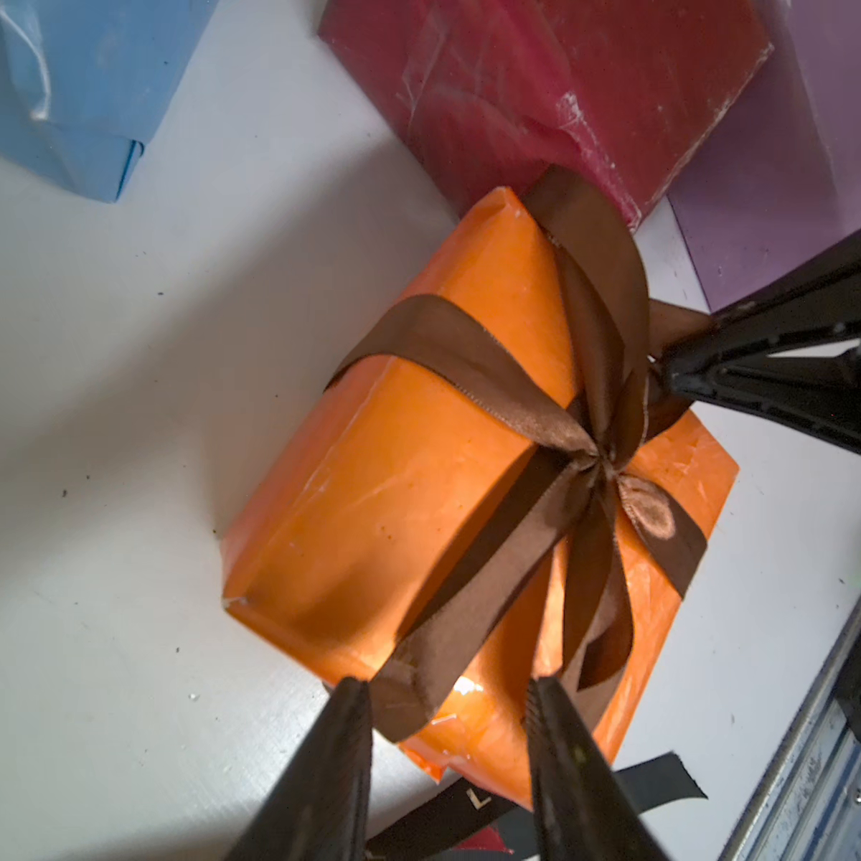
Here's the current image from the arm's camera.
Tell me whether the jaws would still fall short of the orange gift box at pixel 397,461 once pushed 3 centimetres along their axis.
yes
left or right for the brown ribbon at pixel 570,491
right
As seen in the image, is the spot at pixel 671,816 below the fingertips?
yes
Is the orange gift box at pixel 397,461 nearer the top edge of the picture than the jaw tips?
yes
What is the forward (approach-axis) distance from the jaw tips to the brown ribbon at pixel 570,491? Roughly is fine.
6 centimetres
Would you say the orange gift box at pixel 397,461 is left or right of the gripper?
left
